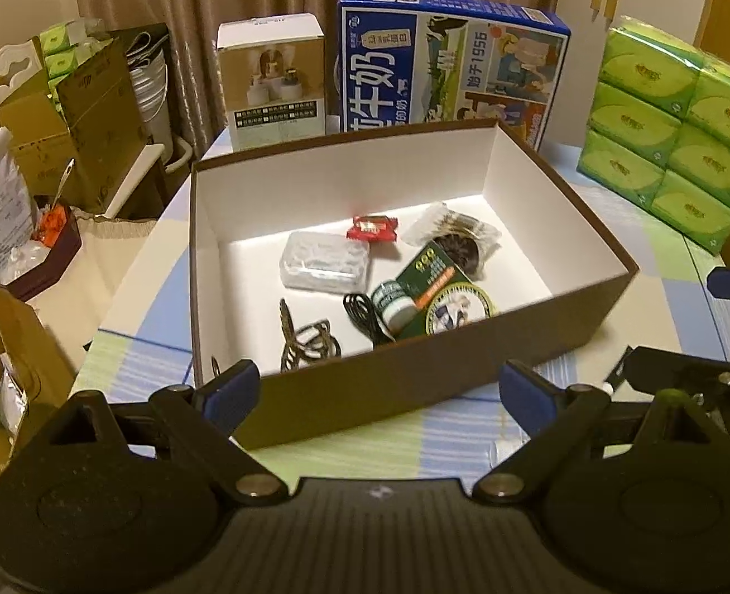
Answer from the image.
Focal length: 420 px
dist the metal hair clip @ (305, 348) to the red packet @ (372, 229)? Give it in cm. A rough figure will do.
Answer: 14 cm
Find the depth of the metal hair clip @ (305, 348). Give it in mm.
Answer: 370 mm
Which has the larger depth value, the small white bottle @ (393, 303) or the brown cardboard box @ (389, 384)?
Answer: the small white bottle
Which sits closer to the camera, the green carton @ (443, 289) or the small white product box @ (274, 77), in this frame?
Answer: the green carton
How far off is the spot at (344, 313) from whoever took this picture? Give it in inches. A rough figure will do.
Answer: 16 in
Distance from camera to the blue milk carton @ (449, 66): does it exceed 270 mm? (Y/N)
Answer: Y
